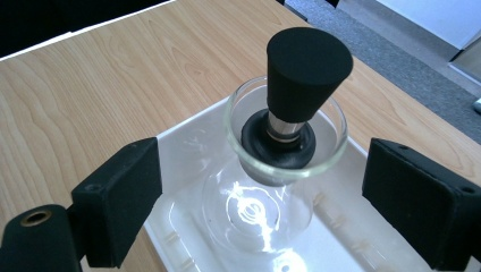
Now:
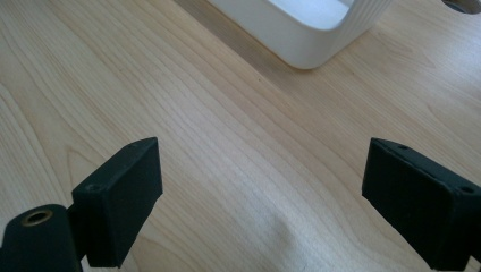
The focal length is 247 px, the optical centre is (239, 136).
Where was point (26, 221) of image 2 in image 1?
on the gripper
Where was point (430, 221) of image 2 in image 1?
on the gripper
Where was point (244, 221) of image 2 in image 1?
out of view
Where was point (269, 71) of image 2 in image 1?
out of view
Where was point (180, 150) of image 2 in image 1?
out of view
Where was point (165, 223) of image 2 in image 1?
out of view
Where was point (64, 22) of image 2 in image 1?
out of view
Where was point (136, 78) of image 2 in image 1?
out of view
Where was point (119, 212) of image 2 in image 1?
on the gripper
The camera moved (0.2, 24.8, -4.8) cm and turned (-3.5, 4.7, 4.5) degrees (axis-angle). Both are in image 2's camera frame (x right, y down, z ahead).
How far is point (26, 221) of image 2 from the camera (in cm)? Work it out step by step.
Same point in image 1: it moves with the camera, so can't triangulate
Depth by eye ≈ 5.8 cm
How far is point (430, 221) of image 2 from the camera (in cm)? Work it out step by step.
Same point in image 1: it moves with the camera, so can't triangulate
Depth by eye ≈ 6.8 cm
